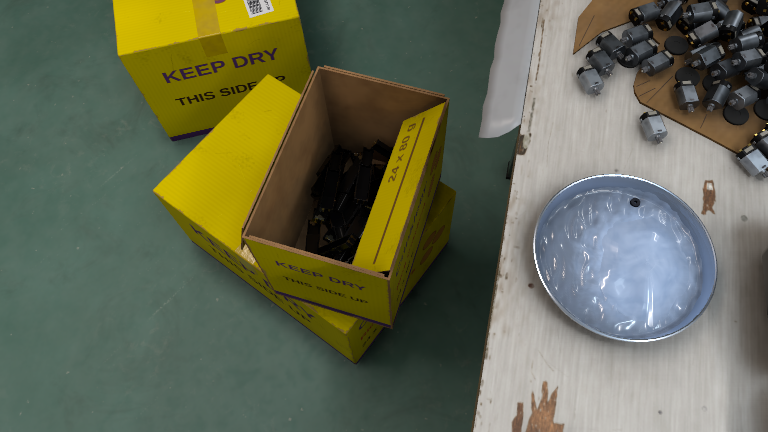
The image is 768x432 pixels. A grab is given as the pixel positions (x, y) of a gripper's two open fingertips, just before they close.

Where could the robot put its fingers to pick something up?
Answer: [[632, 135], [672, 128]]

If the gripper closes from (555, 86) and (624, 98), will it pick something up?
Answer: Yes

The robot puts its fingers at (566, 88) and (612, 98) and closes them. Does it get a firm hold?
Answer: Yes

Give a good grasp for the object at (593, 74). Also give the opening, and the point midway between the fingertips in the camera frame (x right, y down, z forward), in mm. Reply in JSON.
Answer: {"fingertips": [[573, 66], [606, 103]], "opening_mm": 54, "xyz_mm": [208, -133, 637]}

